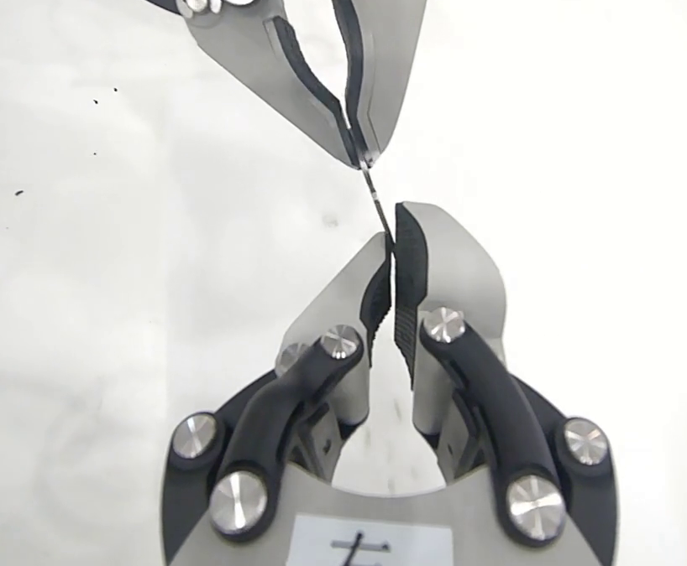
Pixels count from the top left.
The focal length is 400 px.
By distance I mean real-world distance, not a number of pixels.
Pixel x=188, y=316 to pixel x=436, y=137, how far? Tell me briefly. Pixel x=188, y=316 and pixel x=436, y=137 sit about 16 centimetres from each other.
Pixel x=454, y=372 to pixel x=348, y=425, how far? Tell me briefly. Pixel x=454, y=372 and pixel x=348, y=425 sit about 3 centimetres from each other.
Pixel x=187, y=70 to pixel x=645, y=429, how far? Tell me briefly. Pixel x=187, y=70 and pixel x=645, y=429 sit about 30 centimetres from each other.
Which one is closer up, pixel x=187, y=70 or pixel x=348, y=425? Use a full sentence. Comparing pixel x=187, y=70 with pixel x=348, y=425, the nearer to the camera is pixel x=348, y=425.
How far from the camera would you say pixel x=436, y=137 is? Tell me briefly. The camera depth at pixel x=436, y=137 is 21 centimetres.
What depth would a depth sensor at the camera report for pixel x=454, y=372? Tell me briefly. The distance between the lens and pixel x=454, y=372 is 7 centimetres.
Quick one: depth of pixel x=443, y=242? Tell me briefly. The depth of pixel x=443, y=242 is 9 centimetres.
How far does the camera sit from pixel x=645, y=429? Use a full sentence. Relative to the camera, pixel x=645, y=429 sits at a depth of 18 centimetres.
